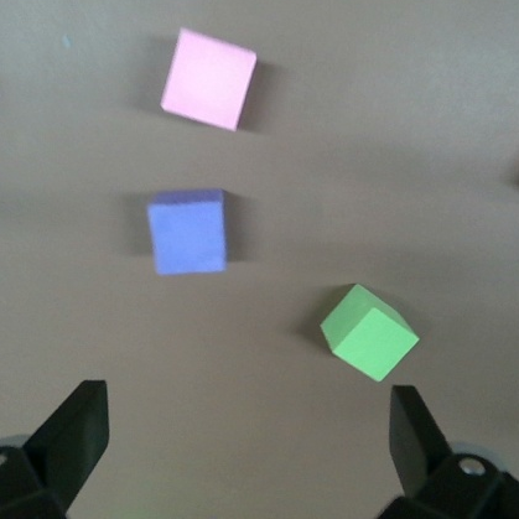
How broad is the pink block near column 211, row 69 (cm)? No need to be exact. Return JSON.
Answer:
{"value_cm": 6}
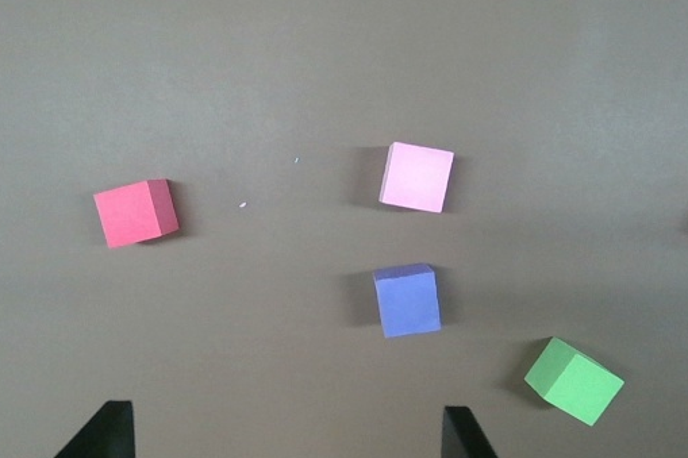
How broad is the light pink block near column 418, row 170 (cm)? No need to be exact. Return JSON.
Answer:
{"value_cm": 6}
